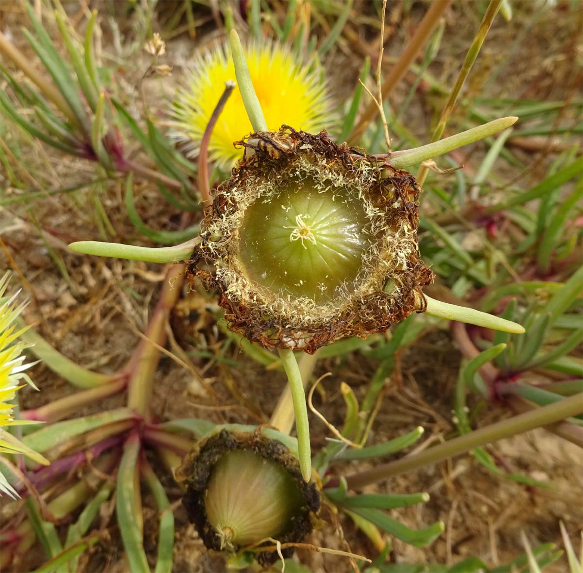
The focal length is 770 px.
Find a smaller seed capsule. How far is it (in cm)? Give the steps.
Position in the image: (246, 493)
Edges: (183, 461), (311, 526)
Size in the image = sqrt((311 - 183)**2 + (526 - 461)**2) = 144 px
Real size ~ 3.6 cm
Distance = focal length * real size / size in the image = 770 * 3.6 / 144 = 19.2 cm
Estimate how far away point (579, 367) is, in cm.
22.0
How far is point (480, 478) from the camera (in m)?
0.268
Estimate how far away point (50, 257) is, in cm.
28.2
